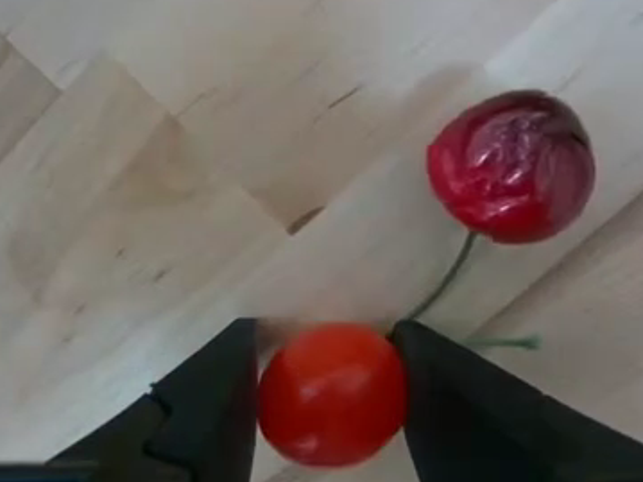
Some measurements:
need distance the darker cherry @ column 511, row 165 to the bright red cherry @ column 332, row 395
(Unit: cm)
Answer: About 4.3 cm, straight-line.
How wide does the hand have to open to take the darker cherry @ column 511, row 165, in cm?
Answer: About 2.1 cm, judging by the image.
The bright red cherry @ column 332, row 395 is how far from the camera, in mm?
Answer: Close to 91 mm.
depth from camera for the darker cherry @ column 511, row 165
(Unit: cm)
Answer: It's roughly 7.7 cm from the lens.
